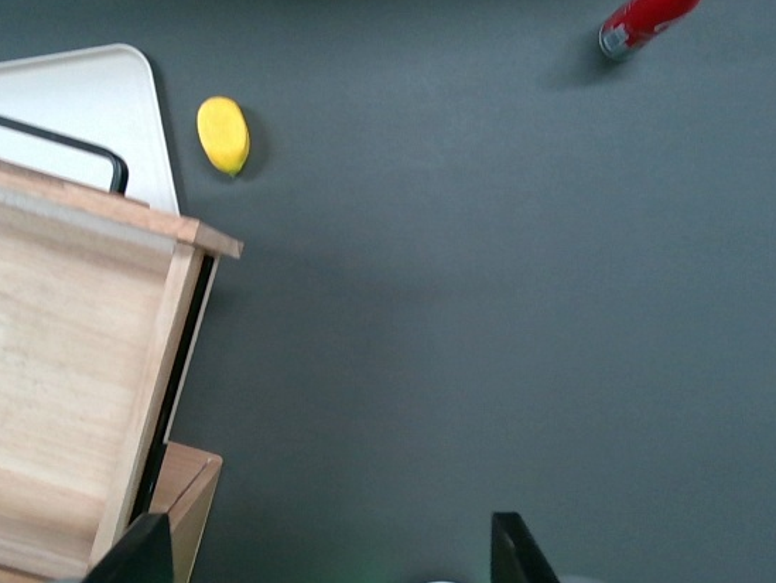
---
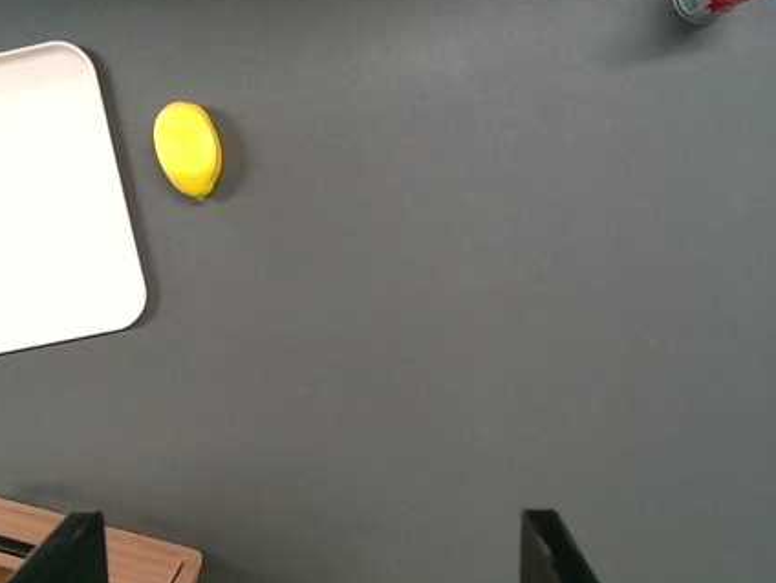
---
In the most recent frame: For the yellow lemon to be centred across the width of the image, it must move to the right.
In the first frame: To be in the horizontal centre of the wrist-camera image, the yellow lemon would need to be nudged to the right.
